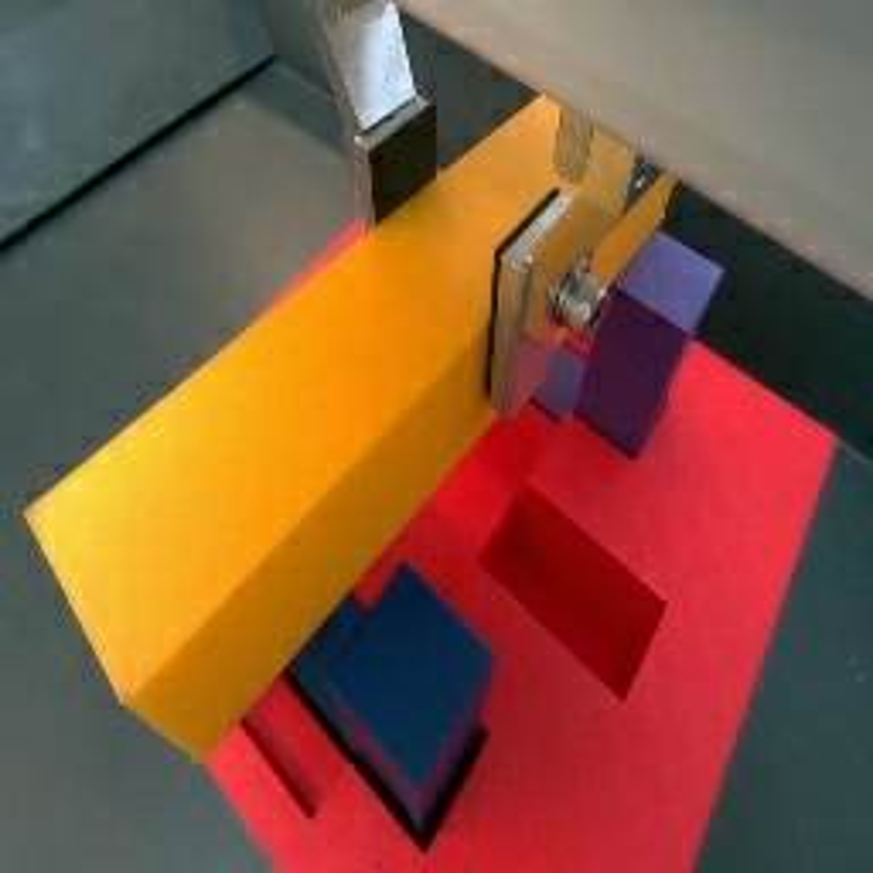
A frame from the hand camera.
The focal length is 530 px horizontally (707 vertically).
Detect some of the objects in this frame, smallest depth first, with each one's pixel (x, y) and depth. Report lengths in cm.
- blue block: [410, 683]; 12.6 cm
- purple block: [656, 308]; 17.9 cm
- blue block: [308, 670]; 18.7 cm
- red board with slots: [629, 608]; 21.0 cm
- purple block: [560, 387]; 24.7 cm

